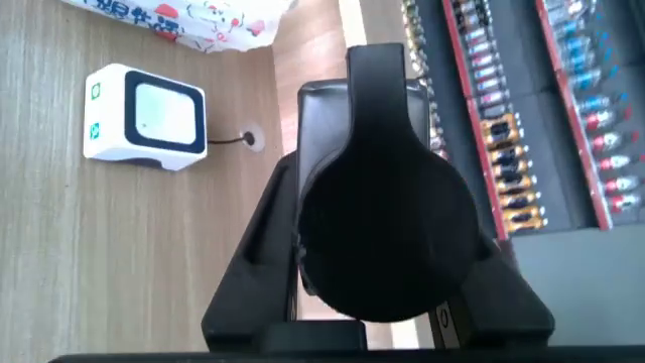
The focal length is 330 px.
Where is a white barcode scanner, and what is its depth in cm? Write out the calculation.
Pixel: (151, 115)
Edges: (140, 159), (153, 74)
Span in pixels = sqrt((153 - 140)^2 + (159 - 74)^2) = 86 px
Real span: about 9.6 cm
Depth = focal length * real span / span in pixels = 330 * 9.6 / 86 = 36.8 cm
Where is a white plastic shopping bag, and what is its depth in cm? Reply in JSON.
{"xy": [202, 20], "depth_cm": 42.1}
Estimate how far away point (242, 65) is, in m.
0.591
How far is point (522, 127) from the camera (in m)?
1.474
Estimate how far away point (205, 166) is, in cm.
47.7
